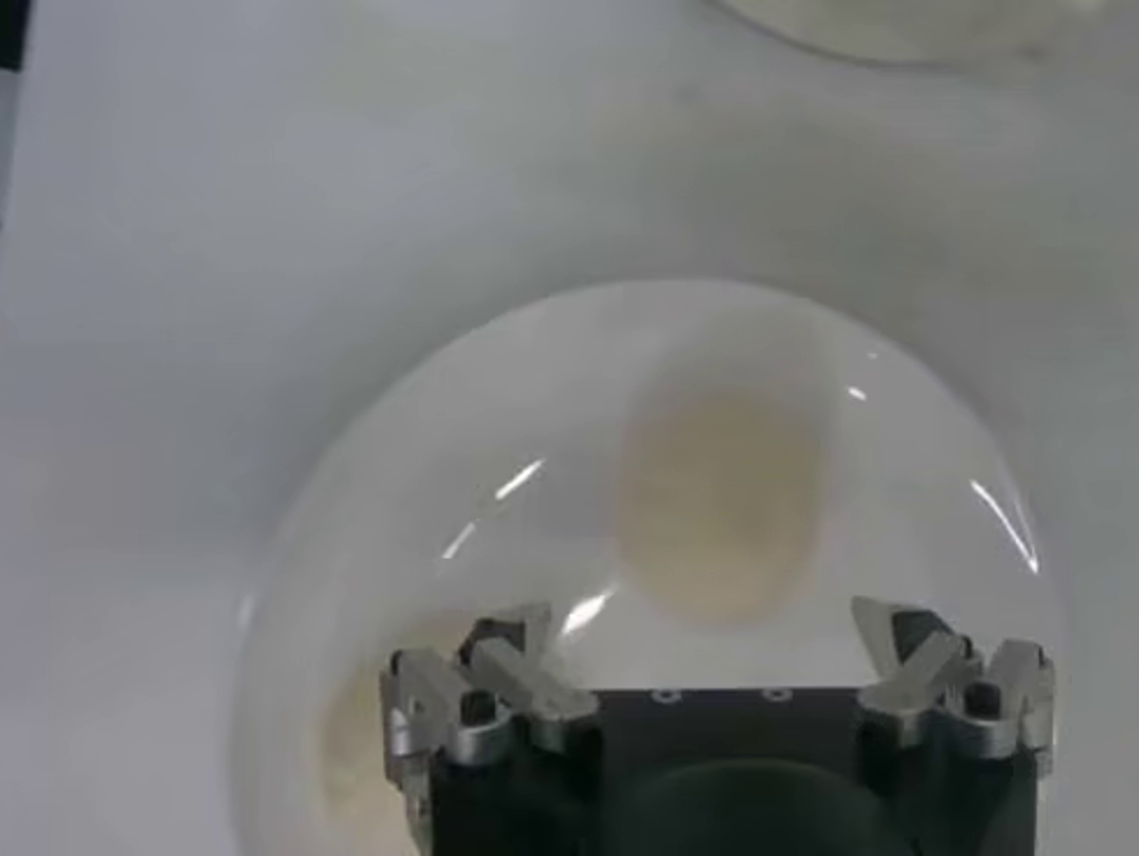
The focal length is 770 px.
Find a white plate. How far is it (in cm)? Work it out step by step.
Location: (649, 408)
Endpoints: (247, 643), (981, 427)
Apparent span = √((981 − 247)² + (643 − 427)²) = 765 px
Real span ≈ 28.3 cm
Depth = focal length × real span / apparent span = 770 × 28.3 / 765 = 28.5 cm
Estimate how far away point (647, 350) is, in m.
0.282
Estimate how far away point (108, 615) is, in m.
0.256
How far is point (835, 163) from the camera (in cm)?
30.9
